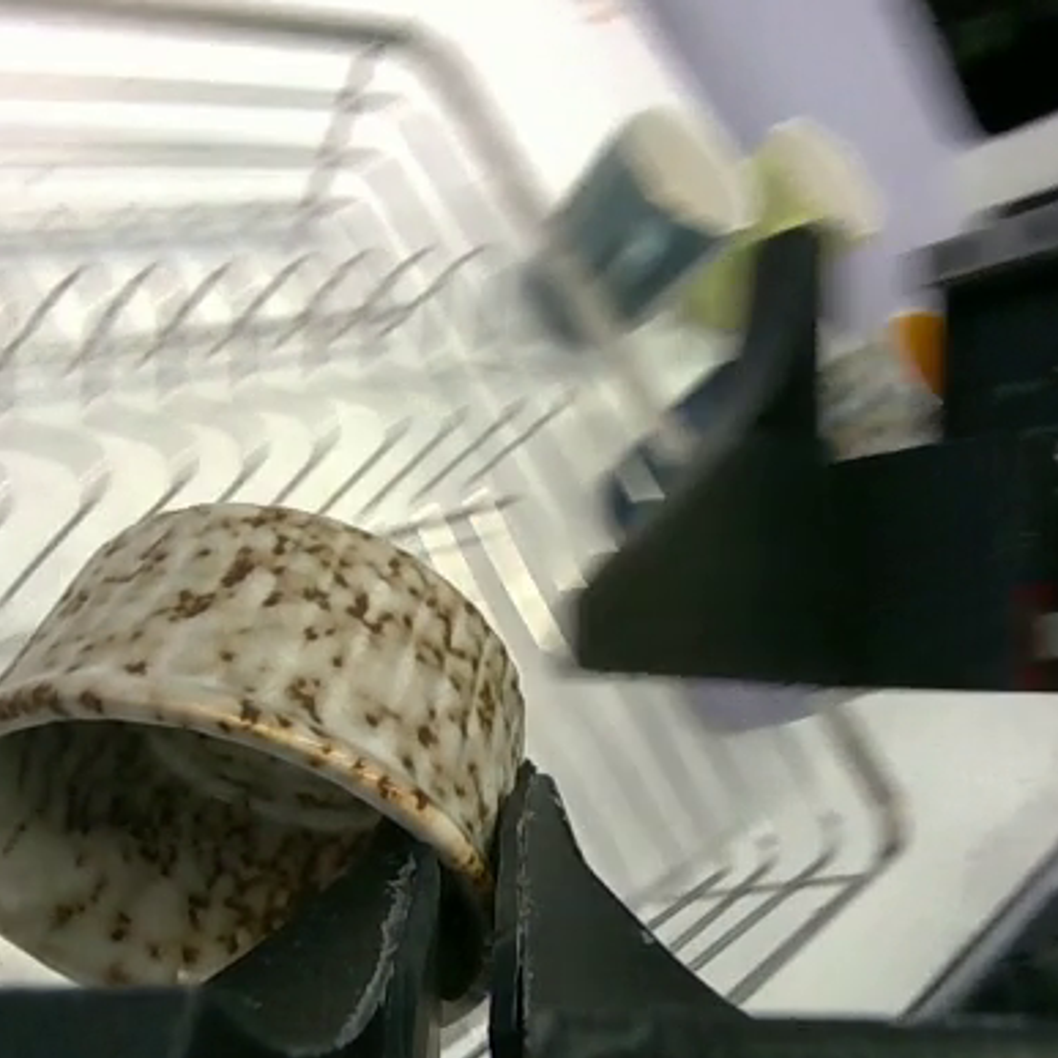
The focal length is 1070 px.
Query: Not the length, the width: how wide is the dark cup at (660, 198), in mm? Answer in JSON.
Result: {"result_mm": 73}
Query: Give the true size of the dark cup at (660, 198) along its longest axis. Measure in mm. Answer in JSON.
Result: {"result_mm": 133}
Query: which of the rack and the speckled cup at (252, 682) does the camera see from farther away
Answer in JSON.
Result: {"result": "rack"}
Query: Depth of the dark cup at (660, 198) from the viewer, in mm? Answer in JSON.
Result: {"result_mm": 515}
